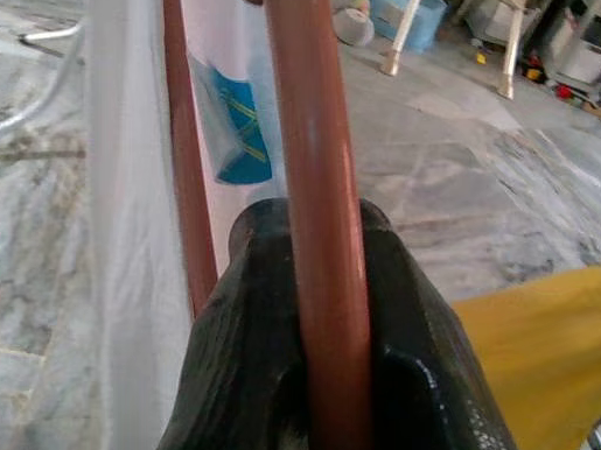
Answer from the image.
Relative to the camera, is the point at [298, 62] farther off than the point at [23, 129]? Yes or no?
no

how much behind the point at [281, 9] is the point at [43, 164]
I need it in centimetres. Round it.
My estimate is 101 centimetres.

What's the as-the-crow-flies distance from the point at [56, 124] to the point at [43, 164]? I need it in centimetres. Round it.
approx 14 centimetres

